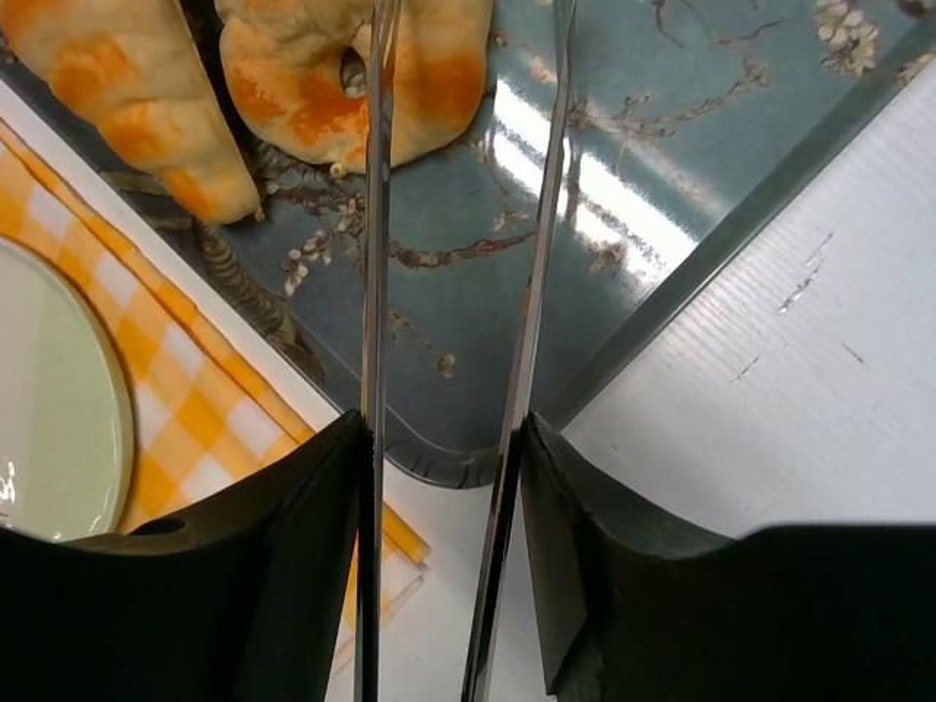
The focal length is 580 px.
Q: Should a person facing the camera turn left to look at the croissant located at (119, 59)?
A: no
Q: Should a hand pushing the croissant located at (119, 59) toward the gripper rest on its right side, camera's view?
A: no
